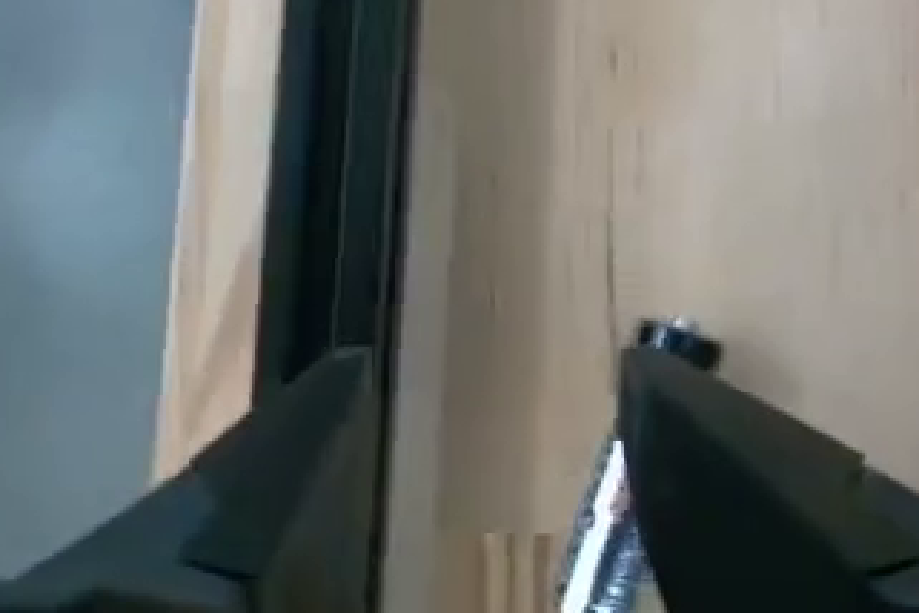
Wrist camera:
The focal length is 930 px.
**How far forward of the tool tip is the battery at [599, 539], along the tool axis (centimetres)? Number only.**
3.0

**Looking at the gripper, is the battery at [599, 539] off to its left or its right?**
right

